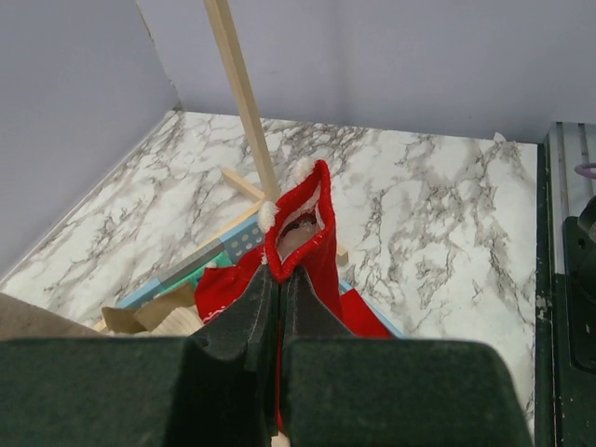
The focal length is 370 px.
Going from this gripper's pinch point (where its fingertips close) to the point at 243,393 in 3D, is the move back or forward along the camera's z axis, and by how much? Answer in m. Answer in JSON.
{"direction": "back", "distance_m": 0.094}

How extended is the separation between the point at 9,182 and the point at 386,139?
1.978 ft

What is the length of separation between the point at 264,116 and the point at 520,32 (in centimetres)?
47.8

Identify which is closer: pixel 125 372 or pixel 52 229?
pixel 125 372

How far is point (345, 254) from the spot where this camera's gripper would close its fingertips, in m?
0.320

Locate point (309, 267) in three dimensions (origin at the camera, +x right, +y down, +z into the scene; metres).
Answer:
(0.003, 0.016, 0.149)

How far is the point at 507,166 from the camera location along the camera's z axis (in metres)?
0.545

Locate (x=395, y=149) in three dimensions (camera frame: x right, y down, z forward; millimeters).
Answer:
(158, -132, 610)

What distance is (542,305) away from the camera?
1.330ft

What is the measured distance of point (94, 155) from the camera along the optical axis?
2.220 ft

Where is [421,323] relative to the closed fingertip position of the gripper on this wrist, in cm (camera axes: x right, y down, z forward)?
(14.1, 8.8, 25.7)

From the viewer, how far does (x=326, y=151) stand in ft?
2.084

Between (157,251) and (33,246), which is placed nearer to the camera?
(157,251)

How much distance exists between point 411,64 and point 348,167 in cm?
19.7

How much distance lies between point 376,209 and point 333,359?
50.9cm

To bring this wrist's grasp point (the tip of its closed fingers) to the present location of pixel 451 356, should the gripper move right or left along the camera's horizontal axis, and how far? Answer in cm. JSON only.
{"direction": "right", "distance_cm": 2.0}

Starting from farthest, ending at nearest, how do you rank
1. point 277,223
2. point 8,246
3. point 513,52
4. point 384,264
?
point 8,246 > point 513,52 > point 384,264 > point 277,223

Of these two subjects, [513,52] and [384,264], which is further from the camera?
[513,52]

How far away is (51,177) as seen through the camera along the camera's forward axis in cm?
61.0

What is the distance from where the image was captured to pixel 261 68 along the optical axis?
2.302 feet

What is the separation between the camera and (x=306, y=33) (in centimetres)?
61.7

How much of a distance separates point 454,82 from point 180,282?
520 millimetres

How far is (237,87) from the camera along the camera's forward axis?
393mm

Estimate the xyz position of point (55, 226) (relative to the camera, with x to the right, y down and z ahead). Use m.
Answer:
(-0.421, -0.002, 0.619)

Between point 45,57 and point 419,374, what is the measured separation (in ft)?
2.393

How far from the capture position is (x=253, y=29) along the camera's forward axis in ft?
2.120

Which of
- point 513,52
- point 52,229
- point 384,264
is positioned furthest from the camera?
point 52,229
